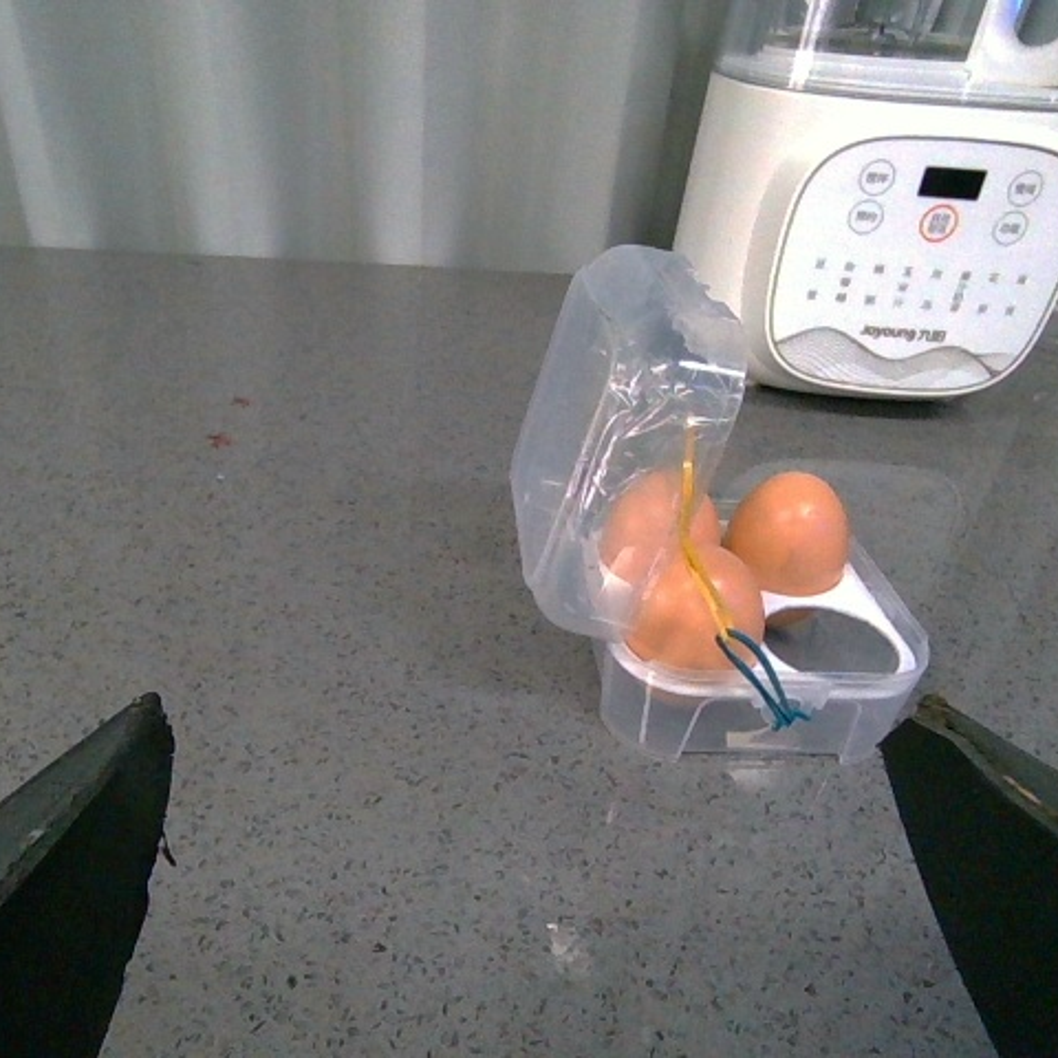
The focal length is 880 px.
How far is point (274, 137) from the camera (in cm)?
68.0
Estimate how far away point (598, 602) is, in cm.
23.8
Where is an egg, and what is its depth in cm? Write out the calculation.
Location: (787, 530)
Opposite edges: (754, 488), (837, 585)
Size in the image = √((837 - 754)² + (585 - 488)²) = 128 px
Actual size ≈ 4.3 cm
Distance from the camera = focal length · actual size / size in the image = 880 · 4.3 / 128 = 29.6 cm
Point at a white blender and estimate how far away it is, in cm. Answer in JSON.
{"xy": [895, 159], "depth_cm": 42.8}
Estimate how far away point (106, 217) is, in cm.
71.3
